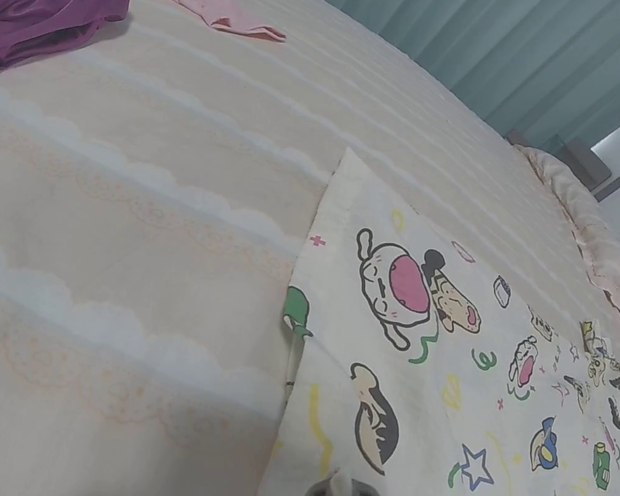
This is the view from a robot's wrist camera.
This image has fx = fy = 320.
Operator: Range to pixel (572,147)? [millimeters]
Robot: 1244 mm
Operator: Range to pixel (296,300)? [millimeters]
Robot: 135 mm
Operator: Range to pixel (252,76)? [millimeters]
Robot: 269 mm
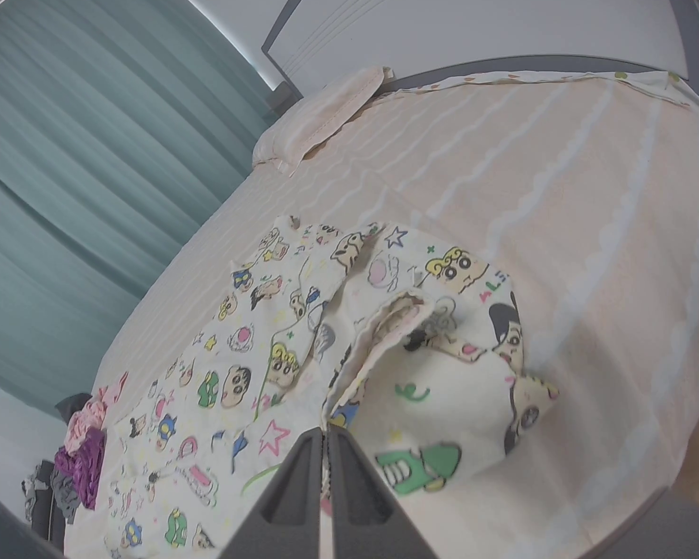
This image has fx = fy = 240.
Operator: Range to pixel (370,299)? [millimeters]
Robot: 213 mm
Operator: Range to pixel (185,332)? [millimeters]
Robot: 416 mm
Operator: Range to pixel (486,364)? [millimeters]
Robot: 107 mm
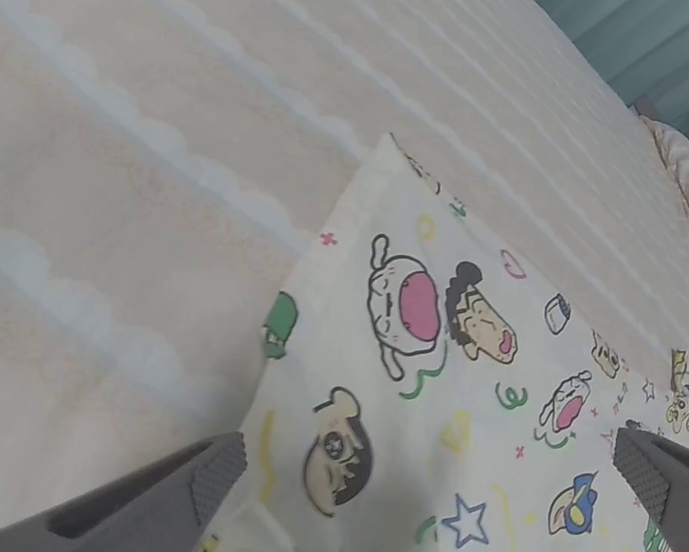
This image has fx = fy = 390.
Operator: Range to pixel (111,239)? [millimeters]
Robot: 138 mm
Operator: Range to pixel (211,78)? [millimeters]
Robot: 188 mm
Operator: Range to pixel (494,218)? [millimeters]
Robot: 262 mm
